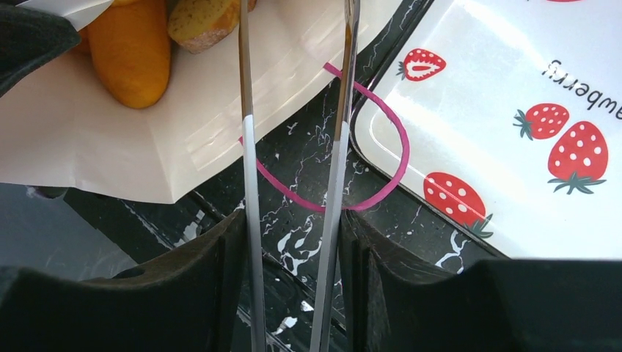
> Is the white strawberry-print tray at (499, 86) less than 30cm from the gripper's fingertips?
Yes.
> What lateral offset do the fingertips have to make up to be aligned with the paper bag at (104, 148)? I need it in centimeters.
13.1cm left.
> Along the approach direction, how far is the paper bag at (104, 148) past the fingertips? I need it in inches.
2.9in.
